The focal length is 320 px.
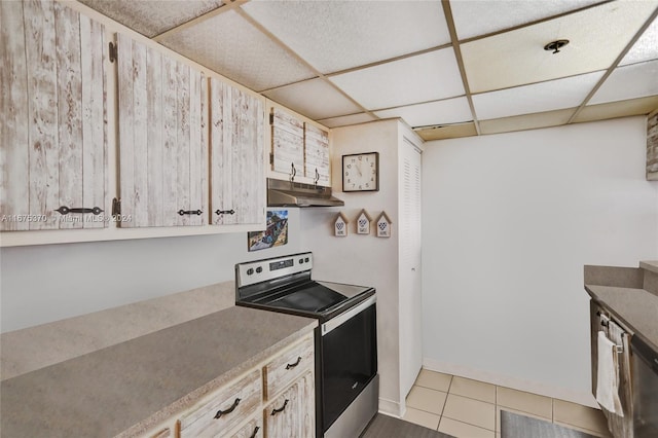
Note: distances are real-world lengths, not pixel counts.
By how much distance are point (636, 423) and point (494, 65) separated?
1.89m

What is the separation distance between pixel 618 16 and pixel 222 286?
230cm

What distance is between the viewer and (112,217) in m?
1.17

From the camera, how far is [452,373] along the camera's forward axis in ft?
10.4

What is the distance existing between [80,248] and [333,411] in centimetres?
163

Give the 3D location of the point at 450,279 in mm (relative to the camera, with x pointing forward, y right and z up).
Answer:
(3199, 1226, -605)

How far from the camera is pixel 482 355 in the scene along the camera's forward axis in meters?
3.07

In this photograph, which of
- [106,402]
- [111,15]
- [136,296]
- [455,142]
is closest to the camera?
[106,402]

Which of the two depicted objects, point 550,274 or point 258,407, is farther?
point 550,274

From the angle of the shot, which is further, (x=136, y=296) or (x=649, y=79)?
(x=649, y=79)

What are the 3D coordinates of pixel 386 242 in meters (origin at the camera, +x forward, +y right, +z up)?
(2.60, 0.47, -0.19)

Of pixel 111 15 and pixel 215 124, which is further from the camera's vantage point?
pixel 215 124

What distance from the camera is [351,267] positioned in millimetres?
2748

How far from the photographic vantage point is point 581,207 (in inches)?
106

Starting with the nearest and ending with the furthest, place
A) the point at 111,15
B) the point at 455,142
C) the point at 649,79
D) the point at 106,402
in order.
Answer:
1. the point at 106,402
2. the point at 111,15
3. the point at 649,79
4. the point at 455,142

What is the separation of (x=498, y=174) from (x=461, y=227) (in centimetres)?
60

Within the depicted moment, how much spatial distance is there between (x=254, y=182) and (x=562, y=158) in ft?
8.65

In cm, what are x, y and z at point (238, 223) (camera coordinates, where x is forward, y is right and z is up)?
(173, -50, -3)

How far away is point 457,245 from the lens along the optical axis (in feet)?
10.4

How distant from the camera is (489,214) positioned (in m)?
3.03

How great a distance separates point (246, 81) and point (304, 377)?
1.70 metres

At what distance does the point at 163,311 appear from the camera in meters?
1.64

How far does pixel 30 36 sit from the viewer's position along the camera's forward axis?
3.12 feet
